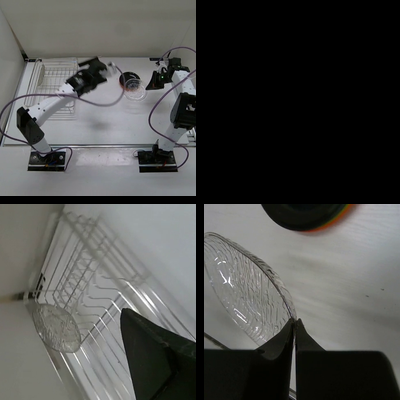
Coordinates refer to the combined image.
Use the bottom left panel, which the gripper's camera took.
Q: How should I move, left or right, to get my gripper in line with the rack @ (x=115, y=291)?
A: right
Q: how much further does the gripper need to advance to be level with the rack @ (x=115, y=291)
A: roughly 228 millimeters
